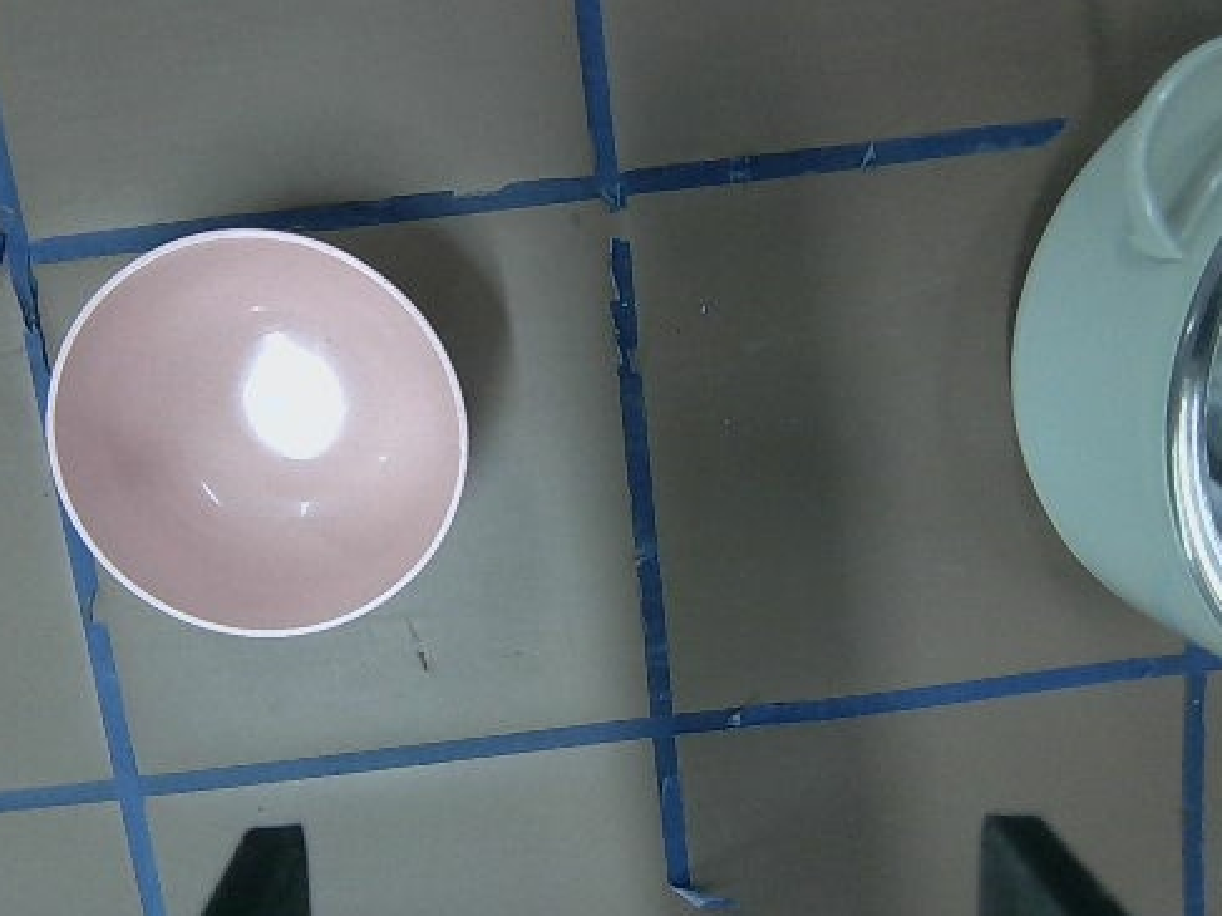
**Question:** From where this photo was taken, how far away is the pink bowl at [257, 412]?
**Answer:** The camera is 47.2 cm from the pink bowl at [257, 412].

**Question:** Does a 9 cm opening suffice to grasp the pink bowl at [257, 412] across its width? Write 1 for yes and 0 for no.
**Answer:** 0

